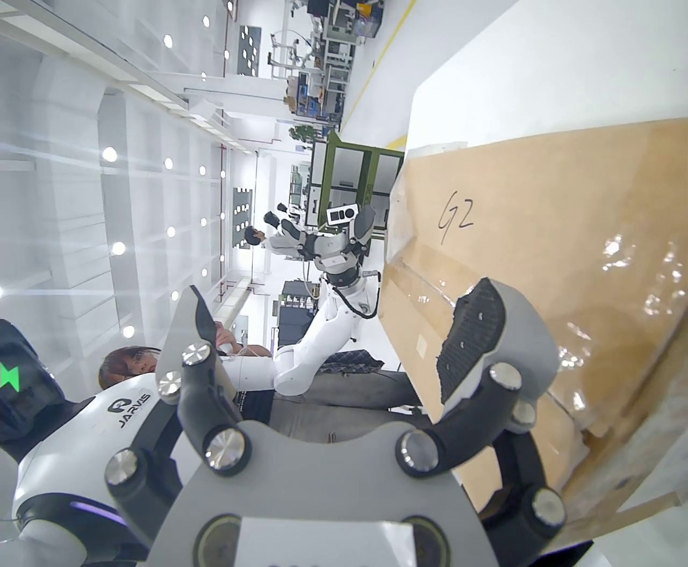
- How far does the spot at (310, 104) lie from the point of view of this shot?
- 5.45 m
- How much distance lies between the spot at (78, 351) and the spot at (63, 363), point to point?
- 0.26 m
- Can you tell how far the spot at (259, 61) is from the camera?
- 5.98 m
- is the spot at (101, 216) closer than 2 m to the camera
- no
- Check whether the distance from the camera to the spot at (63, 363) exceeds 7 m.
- no
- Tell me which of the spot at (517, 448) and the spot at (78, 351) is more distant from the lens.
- the spot at (78, 351)
